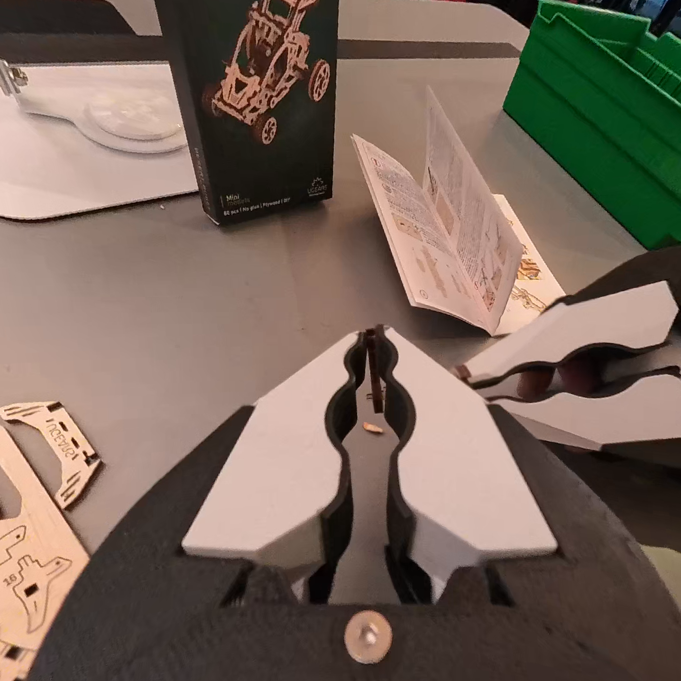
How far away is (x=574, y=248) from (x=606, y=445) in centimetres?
27.5

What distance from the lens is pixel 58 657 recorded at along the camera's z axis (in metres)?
0.050

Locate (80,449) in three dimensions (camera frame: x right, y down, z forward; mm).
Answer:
(-114, 50, 177)

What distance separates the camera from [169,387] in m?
0.205

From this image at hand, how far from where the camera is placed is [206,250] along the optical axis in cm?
26.5

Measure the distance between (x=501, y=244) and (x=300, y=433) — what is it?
0.183m

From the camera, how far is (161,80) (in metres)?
0.364

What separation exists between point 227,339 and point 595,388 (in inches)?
7.80

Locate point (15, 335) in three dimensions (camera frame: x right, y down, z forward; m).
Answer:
(-0.162, -0.001, 0.208)

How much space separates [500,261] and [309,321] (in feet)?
0.401

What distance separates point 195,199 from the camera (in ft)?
0.954

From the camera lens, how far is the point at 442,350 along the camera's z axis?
0.829 feet

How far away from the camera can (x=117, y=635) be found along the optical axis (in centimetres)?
5.2

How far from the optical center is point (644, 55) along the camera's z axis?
19.60 inches

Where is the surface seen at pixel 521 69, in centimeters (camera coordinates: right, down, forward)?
(21.5, -31.2, 45.8)

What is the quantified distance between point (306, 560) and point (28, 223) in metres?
0.278

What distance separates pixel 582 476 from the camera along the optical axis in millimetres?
214

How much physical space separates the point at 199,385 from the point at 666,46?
2.229 ft
